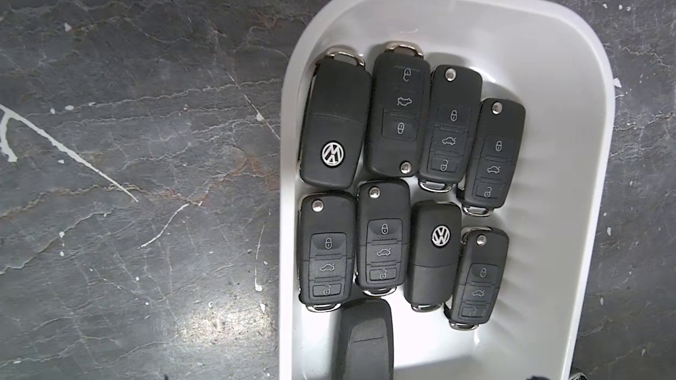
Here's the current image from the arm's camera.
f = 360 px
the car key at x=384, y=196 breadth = 0.030 metres
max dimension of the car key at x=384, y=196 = 0.068 metres
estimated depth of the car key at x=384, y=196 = 0.204 metres
